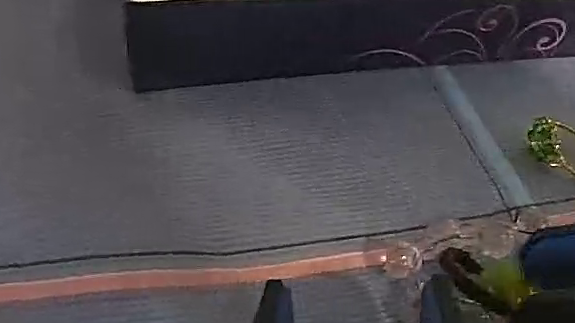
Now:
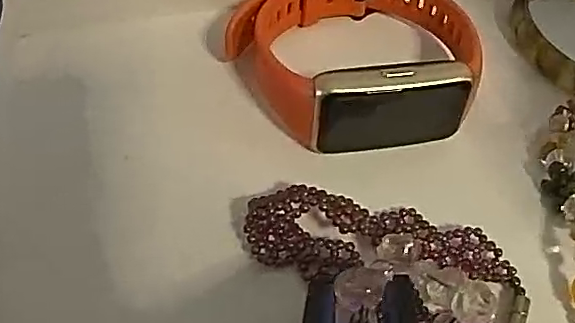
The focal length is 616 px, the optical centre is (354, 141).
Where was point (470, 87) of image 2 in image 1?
out of view
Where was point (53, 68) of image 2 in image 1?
out of view
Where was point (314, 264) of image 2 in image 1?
out of view
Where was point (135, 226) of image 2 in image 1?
out of view
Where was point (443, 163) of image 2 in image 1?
out of view
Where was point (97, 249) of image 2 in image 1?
out of view
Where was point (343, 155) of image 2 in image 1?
out of view
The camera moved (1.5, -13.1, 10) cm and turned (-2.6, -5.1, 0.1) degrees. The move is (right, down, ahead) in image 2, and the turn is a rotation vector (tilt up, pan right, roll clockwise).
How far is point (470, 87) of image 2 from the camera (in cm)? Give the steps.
Match in image 1: out of view, so can't triangulate
Depth by eye ≈ 15.9 cm
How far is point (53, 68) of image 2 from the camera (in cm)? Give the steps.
Match in image 1: out of view, so can't triangulate
Depth by eye ≈ 16.7 cm
